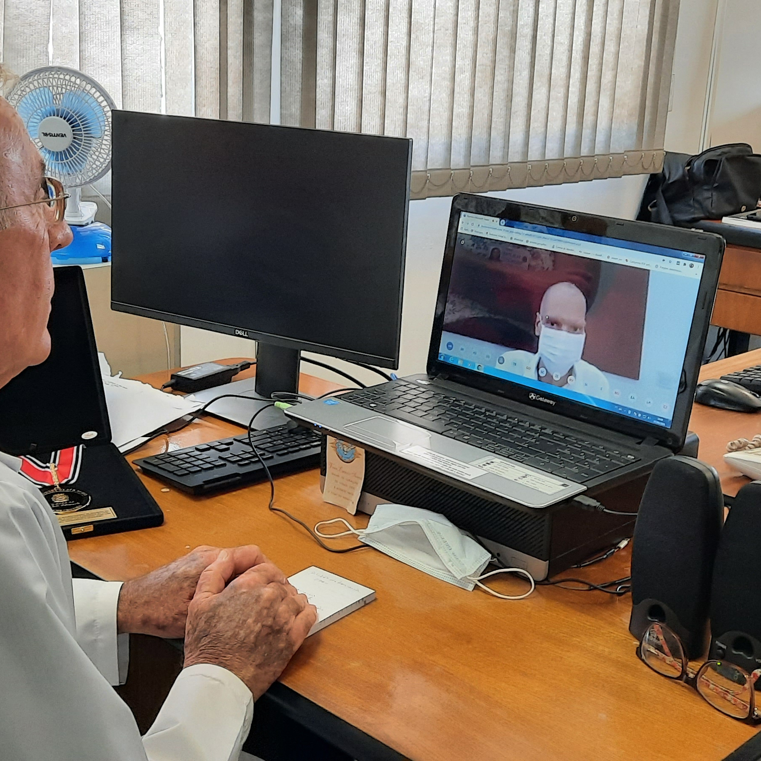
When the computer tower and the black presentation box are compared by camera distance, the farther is the black presentation box.
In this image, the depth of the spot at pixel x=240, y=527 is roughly 1.7 metres.
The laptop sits 1.7 metres from the camera.
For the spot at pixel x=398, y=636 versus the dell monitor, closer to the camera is the spot at pixel x=398, y=636.
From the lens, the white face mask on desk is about 1.6 metres away.
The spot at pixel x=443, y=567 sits 1.6 metres from the camera.
